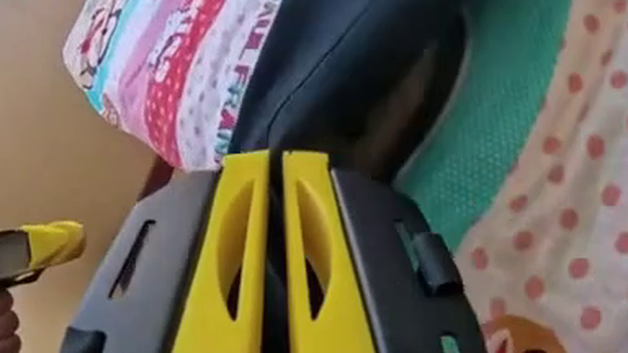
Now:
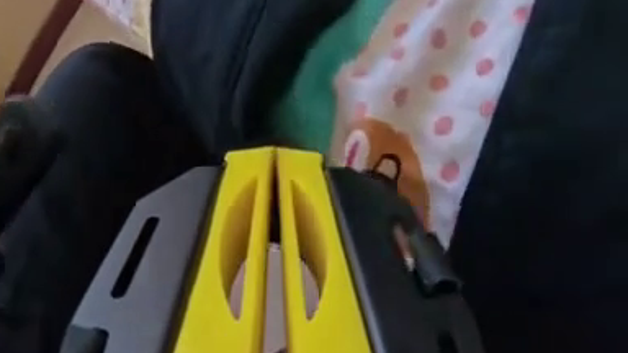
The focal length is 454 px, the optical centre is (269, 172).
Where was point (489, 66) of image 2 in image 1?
out of view
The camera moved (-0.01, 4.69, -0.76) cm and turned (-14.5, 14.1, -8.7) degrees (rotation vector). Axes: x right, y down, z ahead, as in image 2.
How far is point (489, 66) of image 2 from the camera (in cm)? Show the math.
In image 1: out of view, so can't triangulate
Estimated depth ≈ 17.5 cm
